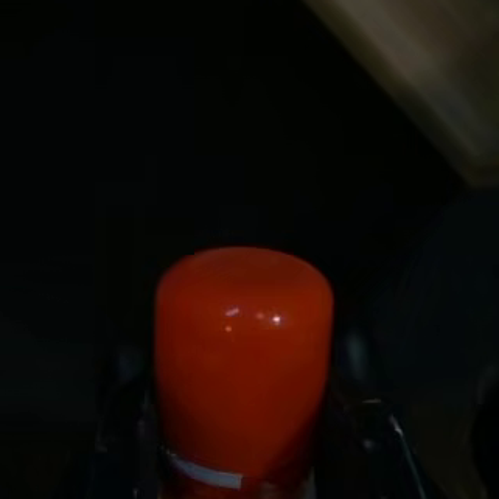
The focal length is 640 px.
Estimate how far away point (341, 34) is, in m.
0.651
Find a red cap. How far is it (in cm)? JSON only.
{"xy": [244, 313], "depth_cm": 8.1}
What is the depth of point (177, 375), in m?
0.087
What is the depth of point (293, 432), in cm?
8.9
